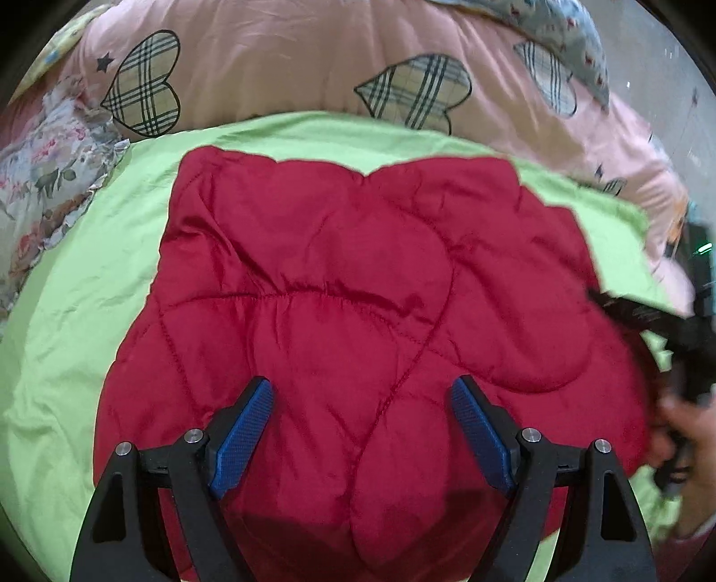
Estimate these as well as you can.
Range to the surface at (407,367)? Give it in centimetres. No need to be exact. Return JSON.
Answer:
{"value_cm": 13}
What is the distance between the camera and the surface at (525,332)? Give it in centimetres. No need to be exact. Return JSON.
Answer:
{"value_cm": 15}
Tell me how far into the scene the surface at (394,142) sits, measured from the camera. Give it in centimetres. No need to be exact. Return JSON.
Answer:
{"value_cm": 43}
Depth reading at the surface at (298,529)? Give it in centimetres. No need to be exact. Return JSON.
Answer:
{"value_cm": 9}
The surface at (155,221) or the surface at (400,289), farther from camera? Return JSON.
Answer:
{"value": "surface at (155,221)"}
